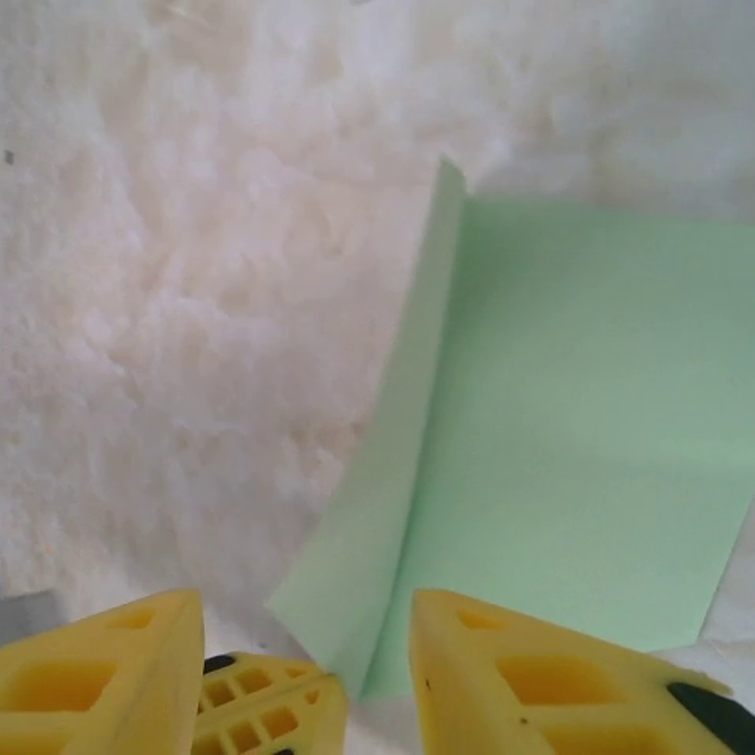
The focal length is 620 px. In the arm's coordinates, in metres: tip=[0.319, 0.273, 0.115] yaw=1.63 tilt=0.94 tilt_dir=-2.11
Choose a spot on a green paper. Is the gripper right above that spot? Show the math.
Green paper: at (615, 362)
Going straight down, the gripper lands at: (605, 521)
Error right in the picture ~ 0.003 m
Error up in the picture ~ 0.042 m
Picture right, in the arm's axes = (cos(yaw), sin(yaw)) = (cos(1.63), sin(1.63)) = (-0.059, 0.998)
Picture up, in the arm's axes = (-sin(yaw), cos(yaw)) = (-0.998, -0.059)
Move = error right * picture right + error up * picture up = 0.003 * (-0.059, 0.998) + 0.042 * (-0.998, -0.059) = (-0.042, 0.001) m
New position = tip + move = (0.319, 0.273) + (-0.042, 0.001) = (0.277, 0.274) m
Distance to move = sqrt((-0.042)**2 + 0.001**2) = 0.042 m
Lined up (within 0.02 m)? 0.042 >= 0.02, so no
